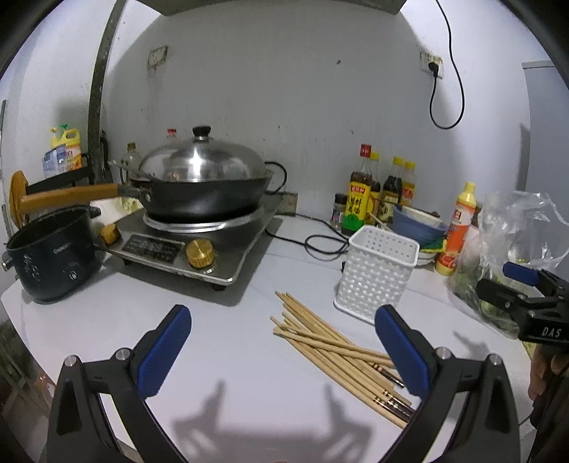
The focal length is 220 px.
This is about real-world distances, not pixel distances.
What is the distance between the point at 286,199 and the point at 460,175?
25.99 inches

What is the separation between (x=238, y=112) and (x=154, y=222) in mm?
469

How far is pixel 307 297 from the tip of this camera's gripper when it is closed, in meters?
0.241

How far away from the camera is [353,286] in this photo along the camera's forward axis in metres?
0.301

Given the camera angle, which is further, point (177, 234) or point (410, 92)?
point (410, 92)

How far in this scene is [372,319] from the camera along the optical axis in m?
0.301

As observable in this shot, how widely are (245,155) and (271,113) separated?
0.973 feet

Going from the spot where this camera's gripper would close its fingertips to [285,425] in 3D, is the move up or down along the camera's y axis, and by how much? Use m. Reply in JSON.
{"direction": "down", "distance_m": 0.150}

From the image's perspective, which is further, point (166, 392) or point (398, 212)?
point (398, 212)

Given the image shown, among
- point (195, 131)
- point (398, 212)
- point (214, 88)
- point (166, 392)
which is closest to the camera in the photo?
point (166, 392)

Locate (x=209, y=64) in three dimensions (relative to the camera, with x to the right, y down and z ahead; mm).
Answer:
(-252, -622, 542)

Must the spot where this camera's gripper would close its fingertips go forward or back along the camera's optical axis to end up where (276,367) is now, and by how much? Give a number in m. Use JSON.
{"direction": "forward", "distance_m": 0.103}

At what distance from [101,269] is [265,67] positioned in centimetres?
73.5

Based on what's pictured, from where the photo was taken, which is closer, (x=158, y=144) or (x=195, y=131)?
(x=195, y=131)

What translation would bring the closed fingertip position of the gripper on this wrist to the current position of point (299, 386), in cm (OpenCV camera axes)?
(2.0, 13.0, 8.0)

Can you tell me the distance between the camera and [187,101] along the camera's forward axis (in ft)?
2.000

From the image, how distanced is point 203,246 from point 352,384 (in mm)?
264

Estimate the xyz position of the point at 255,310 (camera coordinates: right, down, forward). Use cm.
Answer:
(-4.0, 10.4, 32.3)

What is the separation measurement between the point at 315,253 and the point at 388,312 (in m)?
0.409

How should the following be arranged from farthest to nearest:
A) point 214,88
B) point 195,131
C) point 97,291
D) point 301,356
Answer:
point 214,88 → point 195,131 → point 97,291 → point 301,356

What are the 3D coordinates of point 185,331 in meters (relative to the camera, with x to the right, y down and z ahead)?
(-0.051, 0.046, 0.100)

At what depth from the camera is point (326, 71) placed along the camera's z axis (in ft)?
1.706

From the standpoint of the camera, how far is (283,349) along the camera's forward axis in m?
0.260

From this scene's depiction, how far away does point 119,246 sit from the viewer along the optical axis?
0.322 meters

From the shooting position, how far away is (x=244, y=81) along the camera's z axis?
56.5 cm

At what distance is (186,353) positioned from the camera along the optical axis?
0.234 m

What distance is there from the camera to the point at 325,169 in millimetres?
662
